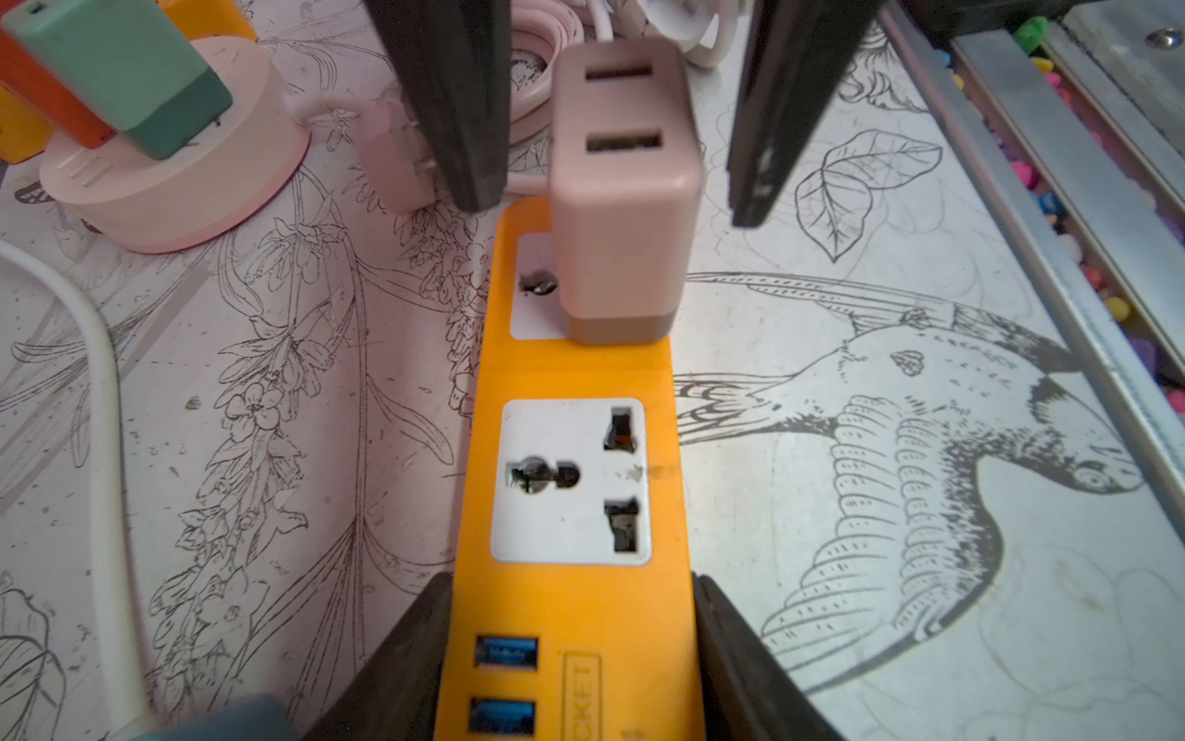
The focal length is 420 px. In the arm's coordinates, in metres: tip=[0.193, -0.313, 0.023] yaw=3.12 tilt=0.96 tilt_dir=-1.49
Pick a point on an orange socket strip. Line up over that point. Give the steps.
Orange socket strip: at (578, 372)
Spot straight below the gripper: (574, 597)
Gap right in the picture ~ 0.003 m
Gap up in the picture ~ 0.046 m
Picture right, in the arm's axes = (cos(yaw), sin(yaw)) = (cos(3.12), sin(3.12)) = (-1.000, 0.022)
Picture up, in the arm's axes = (-sin(yaw), cos(yaw)) = (-0.022, -1.000)
Move = gap right * picture right + gap up * picture up = 0.003 * (-1.000, 0.022) + 0.046 * (-0.022, -1.000) = (-0.004, -0.046) m
New position = tip + move = (0.193, -0.313) + (-0.004, -0.046) = (0.189, -0.359) m
Distance to move = sqrt((-0.004)**2 + (-0.046)**2) = 0.046 m
Lined up before the move (within 0.02 m)? 0.046 >= 0.02, so no
